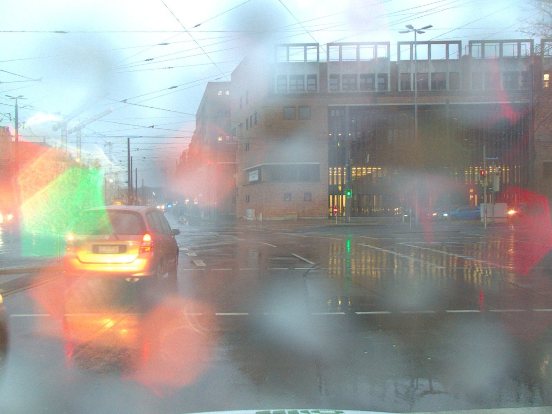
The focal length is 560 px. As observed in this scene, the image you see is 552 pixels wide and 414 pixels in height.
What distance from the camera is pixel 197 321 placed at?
940cm

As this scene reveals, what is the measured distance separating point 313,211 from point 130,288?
57792 mm

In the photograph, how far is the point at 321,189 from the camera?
66624 millimetres

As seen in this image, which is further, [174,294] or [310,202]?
[310,202]

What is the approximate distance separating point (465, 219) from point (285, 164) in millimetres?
27023

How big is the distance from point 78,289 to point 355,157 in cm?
5818

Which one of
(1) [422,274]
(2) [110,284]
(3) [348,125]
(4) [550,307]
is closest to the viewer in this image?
(4) [550,307]

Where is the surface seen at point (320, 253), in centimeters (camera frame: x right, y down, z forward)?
(527, 530, 6655)

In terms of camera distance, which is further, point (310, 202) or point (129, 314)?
point (310, 202)

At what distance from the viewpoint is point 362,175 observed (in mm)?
65057

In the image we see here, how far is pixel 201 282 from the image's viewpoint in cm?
966

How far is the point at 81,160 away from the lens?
1110 cm

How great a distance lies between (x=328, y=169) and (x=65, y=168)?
56682mm

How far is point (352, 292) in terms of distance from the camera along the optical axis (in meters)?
10.2

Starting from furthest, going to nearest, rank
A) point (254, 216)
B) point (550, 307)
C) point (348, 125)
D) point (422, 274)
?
point (254, 216) → point (348, 125) → point (422, 274) → point (550, 307)

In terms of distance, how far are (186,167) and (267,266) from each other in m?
59.1

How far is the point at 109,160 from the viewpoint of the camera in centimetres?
934

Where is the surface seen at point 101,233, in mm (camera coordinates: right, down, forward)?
(-2950, 425, 9378)

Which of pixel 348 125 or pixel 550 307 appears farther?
pixel 348 125

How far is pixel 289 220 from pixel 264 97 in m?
14.3

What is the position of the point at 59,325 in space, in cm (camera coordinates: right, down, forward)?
(-347, 182, 892)

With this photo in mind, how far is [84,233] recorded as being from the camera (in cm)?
930

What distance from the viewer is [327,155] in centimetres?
6654
